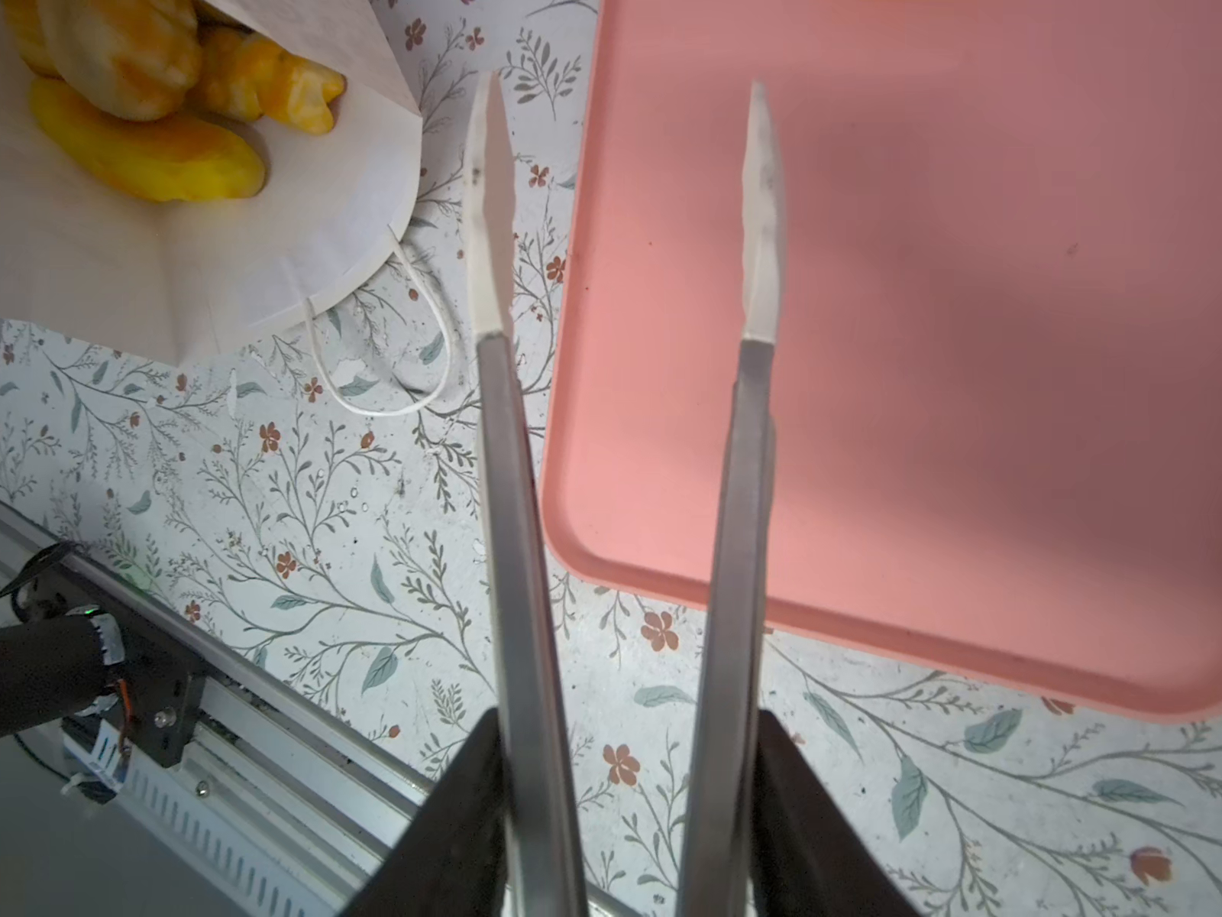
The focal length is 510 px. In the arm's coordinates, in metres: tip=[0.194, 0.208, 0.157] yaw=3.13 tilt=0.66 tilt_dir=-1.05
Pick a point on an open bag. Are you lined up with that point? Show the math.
Open bag: at (102, 254)
Going straight down, the gripper lands at: (626, 739)
Offset right in the picture ≈ -0.344 m
Offset up in the picture ≈ 0.172 m
Picture right, in the arm's axes = (cos(yaw), sin(yaw)) = (cos(3.13), sin(3.13)) = (-1.000, 0.012)
Picture up, in the arm's axes = (-sin(yaw), cos(yaw)) = (-0.012, -1.000)
Move = offset right × picture right + offset up × picture up = -0.344 × (-1.000, 0.012) + 0.172 × (-0.012, -1.000) = (0.342, -0.176) m
New position = tip + move = (0.194, 0.208) + (0.342, -0.176) = (0.536, 0.032) m
Distance to move = √(0.342² + (-0.176)²) = 0.385 m
Lined up (within 0.02 m)? 0.385 ≥ 0.02, so no
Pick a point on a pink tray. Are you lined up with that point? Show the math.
Pink tray: at (1015, 398)
Going straight down, the gripper lands at: (626, 739)
Offset right in the picture ≈ 0.104 m
Offset up in the picture ≈ 0.075 m
Picture right, in the arm's axes = (cos(yaw), sin(yaw)) = (cos(3.13), sin(3.13)) = (-1.000, 0.012)
Picture up, in the arm's axes = (-sin(yaw), cos(yaw)) = (-0.012, -1.000)
Move = offset right × picture right + offset up × picture up = 0.104 × (-1.000, 0.012) + 0.075 × (-0.012, -1.000) = (-0.105, -0.074) m
New position = tip + move = (0.194, 0.208) + (-0.105, -0.074) = (0.089, 0.134) m
Distance to move = √((-0.105)² + (-0.074)²) = 0.128 m
Lined up (within 0.02 m)? 0.128 ≥ 0.02, so no
